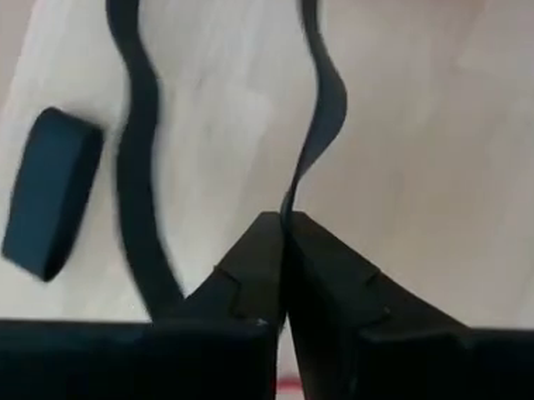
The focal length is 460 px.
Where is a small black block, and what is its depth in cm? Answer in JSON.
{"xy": [62, 151], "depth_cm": 15.4}
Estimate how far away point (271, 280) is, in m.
0.072
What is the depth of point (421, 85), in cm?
14.1
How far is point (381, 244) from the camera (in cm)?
14.8
